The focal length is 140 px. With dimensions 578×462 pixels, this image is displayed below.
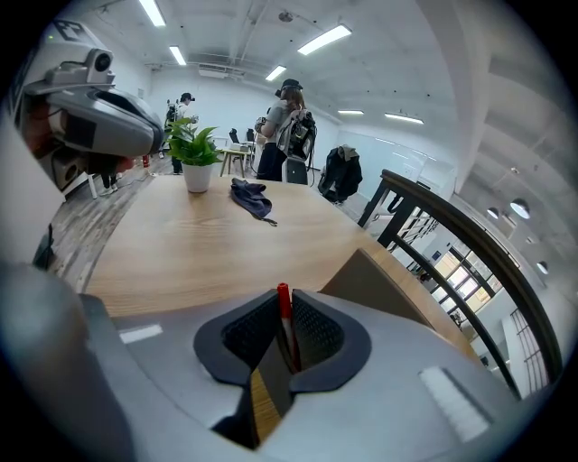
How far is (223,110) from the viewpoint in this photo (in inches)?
136.43

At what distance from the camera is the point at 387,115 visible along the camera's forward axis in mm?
2617

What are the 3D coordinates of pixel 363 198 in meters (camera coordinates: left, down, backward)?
(-2.582, -0.925, -4.265)

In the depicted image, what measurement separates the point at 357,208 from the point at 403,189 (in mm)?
3087

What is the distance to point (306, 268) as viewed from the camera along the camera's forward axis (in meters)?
0.27

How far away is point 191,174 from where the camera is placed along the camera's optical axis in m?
0.35

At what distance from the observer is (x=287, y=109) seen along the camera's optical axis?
90.8cm

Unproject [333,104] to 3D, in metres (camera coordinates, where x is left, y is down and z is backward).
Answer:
(-1.764, -4.704, -4.061)

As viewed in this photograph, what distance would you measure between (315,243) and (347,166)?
5.355 feet

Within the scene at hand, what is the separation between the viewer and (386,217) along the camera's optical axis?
2.335 ft

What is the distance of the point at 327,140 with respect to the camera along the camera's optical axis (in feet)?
16.02

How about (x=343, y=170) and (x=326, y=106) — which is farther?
(x=326, y=106)

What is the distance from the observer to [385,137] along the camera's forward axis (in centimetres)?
347.9

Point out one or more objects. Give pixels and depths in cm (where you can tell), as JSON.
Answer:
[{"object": "railing", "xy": [468, 227]}, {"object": "holder", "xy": [380, 283]}, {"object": "thin red pen", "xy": [284, 310], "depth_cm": 10.0}]

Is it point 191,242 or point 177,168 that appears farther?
point 177,168

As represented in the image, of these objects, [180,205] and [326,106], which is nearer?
[180,205]

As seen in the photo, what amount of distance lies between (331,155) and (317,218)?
162.1 cm

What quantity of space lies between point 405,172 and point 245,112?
5.59 meters
